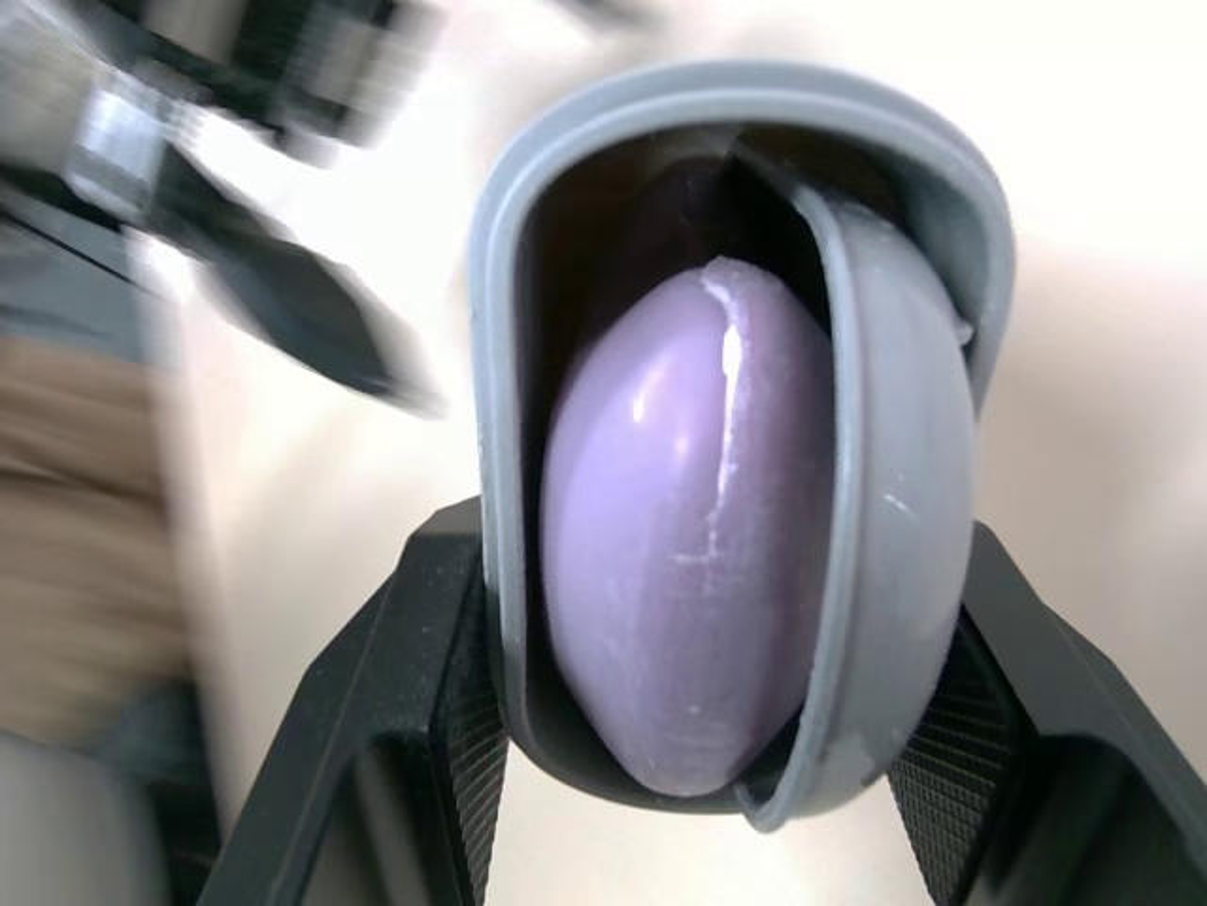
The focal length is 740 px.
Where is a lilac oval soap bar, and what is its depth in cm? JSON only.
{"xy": [685, 495], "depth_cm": 5.3}
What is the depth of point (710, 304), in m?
0.055
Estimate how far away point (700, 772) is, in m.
0.062
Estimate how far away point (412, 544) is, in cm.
7.1
